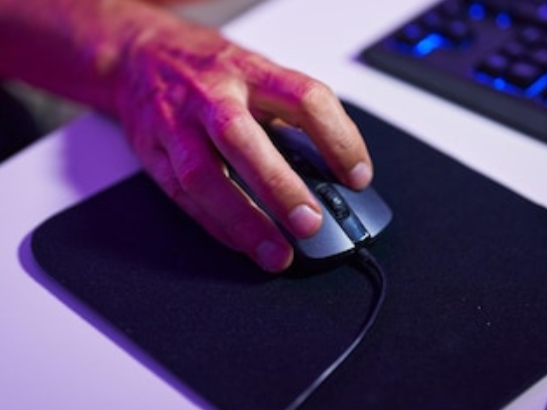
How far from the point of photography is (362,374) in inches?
21.1

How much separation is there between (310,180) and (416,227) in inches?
3.0

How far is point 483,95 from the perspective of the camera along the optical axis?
72 cm

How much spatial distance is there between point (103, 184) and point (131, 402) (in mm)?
183

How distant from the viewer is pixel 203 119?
62 centimetres

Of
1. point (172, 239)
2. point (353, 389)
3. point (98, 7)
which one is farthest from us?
point (98, 7)

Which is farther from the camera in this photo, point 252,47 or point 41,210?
point 252,47

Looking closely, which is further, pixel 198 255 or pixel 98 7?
pixel 98 7

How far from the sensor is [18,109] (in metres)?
0.84

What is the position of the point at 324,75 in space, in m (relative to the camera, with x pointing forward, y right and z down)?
(0.76, 0.04, -0.10)

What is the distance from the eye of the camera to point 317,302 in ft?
1.89

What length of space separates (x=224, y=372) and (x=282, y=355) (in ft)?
0.10

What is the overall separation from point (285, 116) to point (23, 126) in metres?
0.29

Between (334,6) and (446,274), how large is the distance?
0.33 meters

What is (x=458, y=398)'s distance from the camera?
52 cm

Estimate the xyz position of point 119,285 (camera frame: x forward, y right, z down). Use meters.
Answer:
(0.60, -0.09, 0.05)

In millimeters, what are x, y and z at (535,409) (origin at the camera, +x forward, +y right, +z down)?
(531, 132, 103)

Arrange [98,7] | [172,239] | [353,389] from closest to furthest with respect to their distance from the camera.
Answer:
[353,389] → [172,239] → [98,7]

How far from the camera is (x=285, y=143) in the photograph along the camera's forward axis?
62 centimetres

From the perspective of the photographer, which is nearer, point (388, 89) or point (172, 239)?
point (172, 239)

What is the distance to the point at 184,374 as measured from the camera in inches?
21.5

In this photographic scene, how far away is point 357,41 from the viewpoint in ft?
2.63

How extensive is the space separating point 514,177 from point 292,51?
0.21m
